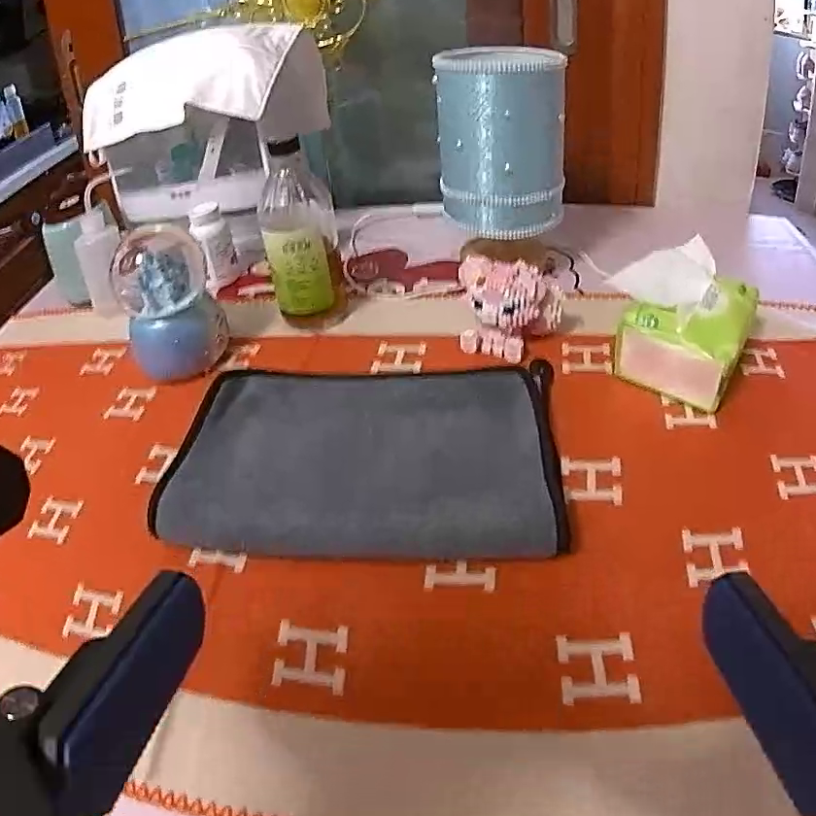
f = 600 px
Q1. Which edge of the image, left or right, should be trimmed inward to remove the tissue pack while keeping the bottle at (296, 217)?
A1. right

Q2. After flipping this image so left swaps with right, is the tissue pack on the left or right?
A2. left

